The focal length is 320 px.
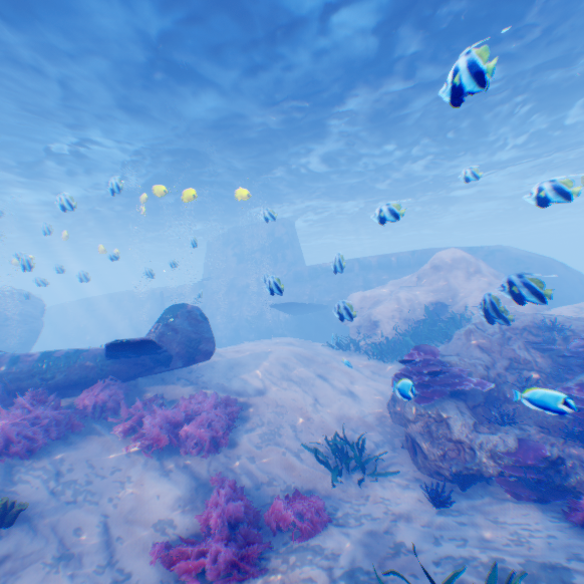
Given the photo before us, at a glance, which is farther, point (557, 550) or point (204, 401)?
point (204, 401)

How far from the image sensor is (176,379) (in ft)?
31.8

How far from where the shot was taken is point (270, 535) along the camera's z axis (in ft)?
19.1

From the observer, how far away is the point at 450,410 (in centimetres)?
731

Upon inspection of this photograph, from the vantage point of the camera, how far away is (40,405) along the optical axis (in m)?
6.92

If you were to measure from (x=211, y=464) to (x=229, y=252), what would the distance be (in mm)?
24256

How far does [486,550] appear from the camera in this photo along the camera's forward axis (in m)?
4.69

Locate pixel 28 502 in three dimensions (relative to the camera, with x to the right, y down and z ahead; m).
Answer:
(-4.66, 3.72, 5.51)

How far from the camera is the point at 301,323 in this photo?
78.6 ft

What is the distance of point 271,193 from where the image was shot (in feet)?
87.5

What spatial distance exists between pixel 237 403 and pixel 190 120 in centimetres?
1294

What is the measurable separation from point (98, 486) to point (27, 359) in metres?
4.05

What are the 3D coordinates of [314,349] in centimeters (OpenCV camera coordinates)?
(94, 245, 1353)

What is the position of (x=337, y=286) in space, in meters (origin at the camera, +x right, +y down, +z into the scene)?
(3.37, -0.39, 23.98)

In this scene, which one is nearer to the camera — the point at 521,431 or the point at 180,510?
the point at 180,510

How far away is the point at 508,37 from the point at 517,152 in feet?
43.6

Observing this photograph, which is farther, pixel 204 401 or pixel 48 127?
pixel 48 127

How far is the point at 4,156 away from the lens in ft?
54.8

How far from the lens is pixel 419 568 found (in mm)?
4486

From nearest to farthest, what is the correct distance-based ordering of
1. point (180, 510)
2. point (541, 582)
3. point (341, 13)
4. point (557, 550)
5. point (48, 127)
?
point (541, 582) → point (557, 550) → point (180, 510) → point (341, 13) → point (48, 127)

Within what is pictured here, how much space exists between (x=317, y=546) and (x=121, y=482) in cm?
411

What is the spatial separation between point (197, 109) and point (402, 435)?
1498 centimetres

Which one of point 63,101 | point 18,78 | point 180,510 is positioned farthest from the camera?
point 63,101
